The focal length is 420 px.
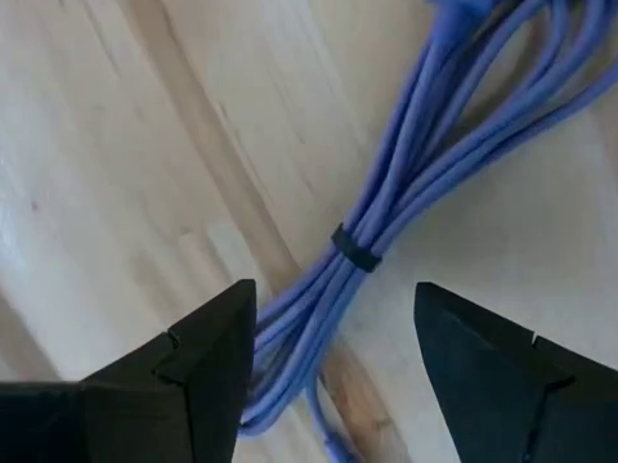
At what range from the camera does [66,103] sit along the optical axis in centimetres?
12.2

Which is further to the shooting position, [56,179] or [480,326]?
[56,179]

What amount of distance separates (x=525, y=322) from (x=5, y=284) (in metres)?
0.17

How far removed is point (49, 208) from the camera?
0.434ft

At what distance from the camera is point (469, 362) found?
7.8 cm

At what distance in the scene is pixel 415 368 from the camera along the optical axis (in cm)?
13.0

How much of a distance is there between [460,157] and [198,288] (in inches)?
3.40

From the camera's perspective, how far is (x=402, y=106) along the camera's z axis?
0.11 meters

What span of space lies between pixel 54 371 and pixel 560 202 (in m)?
0.18

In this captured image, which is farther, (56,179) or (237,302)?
(56,179)

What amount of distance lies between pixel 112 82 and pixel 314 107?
0.194ft

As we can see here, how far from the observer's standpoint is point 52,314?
143 mm

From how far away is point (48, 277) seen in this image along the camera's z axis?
13.9 cm

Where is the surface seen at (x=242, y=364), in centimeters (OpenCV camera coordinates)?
(-1.4, 2.9, 9.0)

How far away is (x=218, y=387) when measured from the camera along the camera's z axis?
0.240ft

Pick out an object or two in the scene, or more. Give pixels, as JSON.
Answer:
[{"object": "purple USB cable", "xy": [398, 206]}]

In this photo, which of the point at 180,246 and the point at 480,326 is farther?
the point at 180,246

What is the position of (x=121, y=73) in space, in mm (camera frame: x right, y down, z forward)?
(-54, -45, 118)
